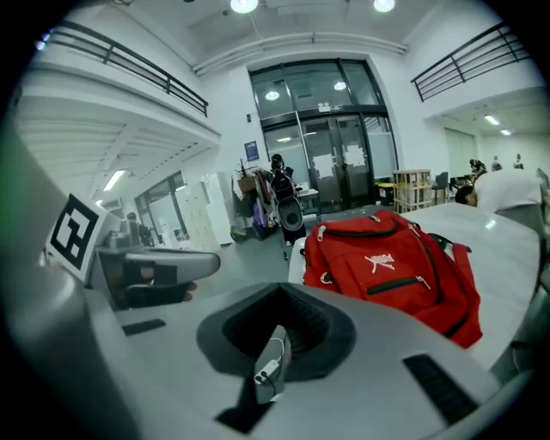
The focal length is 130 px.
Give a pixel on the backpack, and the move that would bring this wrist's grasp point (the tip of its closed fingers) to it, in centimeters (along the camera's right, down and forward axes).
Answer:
[386,266], offset (23.1, 4.7, 11.4)

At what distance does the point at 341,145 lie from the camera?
2798 mm

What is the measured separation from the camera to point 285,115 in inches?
104.18

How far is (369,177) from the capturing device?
9.648 ft

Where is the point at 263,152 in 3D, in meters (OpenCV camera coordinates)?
(-0.373, -1.517, 2.729)

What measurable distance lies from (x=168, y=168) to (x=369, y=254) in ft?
15.689

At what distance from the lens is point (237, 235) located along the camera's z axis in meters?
2.761

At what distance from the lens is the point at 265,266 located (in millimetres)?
1781

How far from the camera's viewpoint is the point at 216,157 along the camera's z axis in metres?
2.829

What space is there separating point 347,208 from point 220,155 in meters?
3.500

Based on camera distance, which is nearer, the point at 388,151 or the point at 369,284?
the point at 369,284

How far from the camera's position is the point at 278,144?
2.943 m

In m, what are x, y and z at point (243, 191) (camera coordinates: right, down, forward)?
(-0.705, -0.555, 2.443)

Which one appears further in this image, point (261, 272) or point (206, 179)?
point (206, 179)

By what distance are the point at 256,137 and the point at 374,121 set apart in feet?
10.469

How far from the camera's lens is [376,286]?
0.631ft

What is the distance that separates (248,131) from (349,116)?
254.1 cm

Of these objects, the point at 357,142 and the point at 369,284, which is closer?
the point at 369,284
